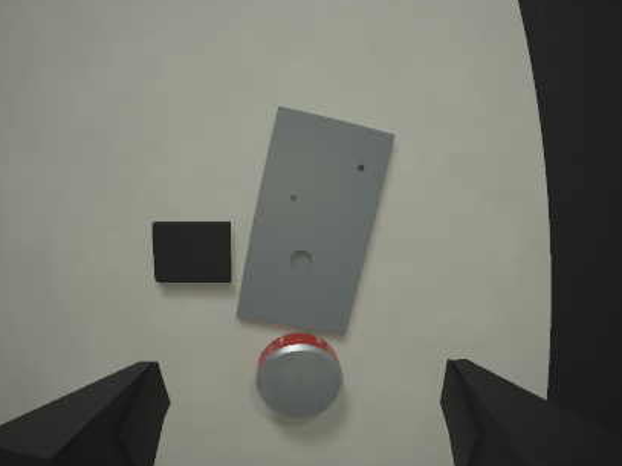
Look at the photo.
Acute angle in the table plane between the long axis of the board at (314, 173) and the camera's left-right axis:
78°
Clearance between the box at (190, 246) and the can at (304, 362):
7 cm
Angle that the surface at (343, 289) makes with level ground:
0°
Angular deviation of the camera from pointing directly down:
11°
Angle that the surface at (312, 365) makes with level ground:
0°
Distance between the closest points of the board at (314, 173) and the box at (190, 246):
1 cm
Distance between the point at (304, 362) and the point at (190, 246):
15 cm
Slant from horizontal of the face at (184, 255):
0°
